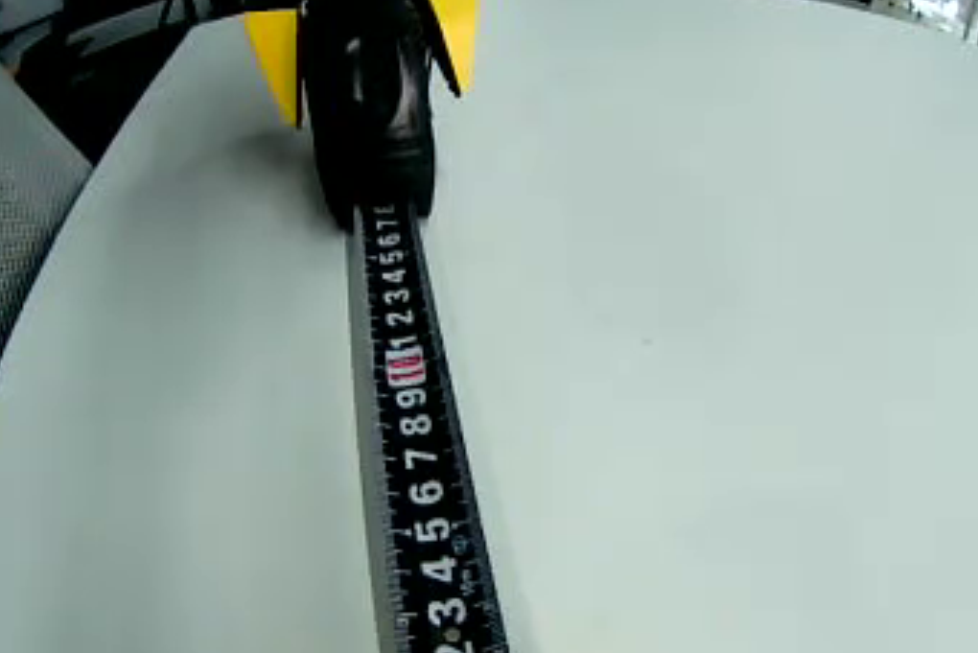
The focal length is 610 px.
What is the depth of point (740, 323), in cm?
18.9
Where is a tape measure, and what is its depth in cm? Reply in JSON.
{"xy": [432, 568], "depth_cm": 12.9}
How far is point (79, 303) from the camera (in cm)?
21.6
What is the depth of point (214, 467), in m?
0.165
